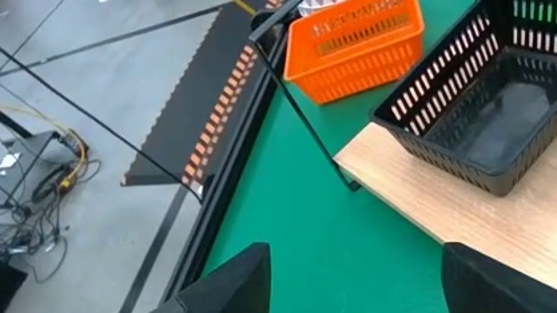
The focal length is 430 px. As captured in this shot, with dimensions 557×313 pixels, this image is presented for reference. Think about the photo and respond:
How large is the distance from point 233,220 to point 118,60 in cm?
338.8

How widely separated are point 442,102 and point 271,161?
0.221 metres

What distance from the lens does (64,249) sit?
7.830 feet

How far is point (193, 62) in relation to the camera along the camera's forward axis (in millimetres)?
2872

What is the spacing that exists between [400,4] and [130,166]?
89.56 inches

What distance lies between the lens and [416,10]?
46.4cm

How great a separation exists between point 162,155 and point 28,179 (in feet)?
3.913

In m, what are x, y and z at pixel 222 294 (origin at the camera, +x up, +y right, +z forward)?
(-0.024, -0.010, 0.075)

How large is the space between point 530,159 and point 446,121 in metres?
0.082

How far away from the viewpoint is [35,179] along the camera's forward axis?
2965 mm

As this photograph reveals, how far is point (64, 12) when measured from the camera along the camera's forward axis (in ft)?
17.001

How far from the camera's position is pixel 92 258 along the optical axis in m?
2.202

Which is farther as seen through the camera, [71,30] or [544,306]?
[71,30]

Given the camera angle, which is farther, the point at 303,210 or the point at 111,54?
the point at 111,54

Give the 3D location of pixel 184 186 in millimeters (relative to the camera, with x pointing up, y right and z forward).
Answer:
(-150, -451, 2152)

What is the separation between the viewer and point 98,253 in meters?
2.207

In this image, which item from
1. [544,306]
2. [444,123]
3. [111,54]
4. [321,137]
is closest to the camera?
[544,306]

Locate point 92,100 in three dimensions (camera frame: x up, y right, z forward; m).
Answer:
(0.395, -1.340, 3.299)

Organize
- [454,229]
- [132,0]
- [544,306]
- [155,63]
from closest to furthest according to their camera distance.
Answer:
[544,306] → [454,229] → [155,63] → [132,0]

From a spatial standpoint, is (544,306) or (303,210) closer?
(544,306)

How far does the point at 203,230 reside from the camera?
0.472 metres

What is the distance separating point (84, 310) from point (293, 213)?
74.82 inches

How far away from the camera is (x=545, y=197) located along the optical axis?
27.5 centimetres
